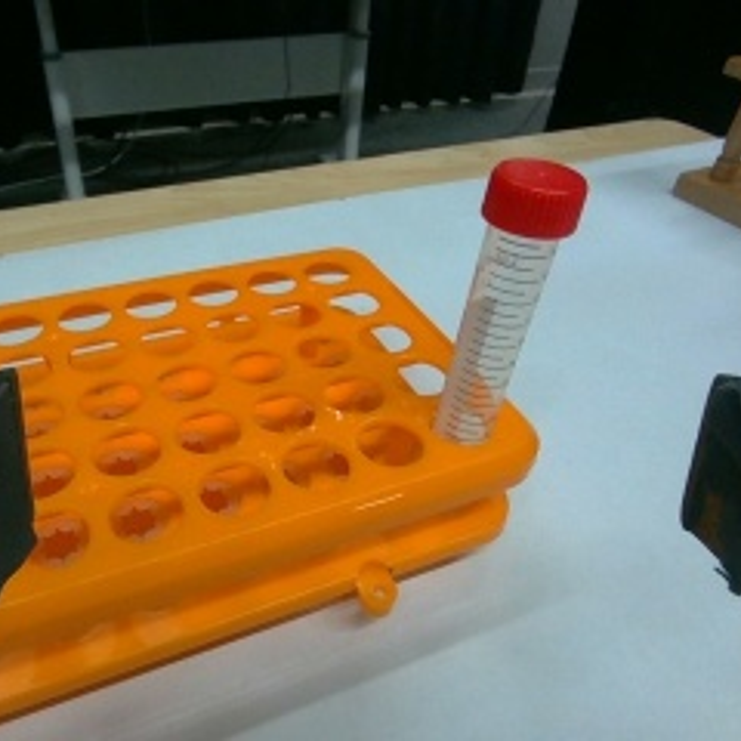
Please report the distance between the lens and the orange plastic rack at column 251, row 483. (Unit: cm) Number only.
17.7

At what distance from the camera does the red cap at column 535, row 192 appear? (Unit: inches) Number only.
5.5

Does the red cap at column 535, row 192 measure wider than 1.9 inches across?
No

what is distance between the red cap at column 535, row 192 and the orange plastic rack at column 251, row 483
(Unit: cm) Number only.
9.8

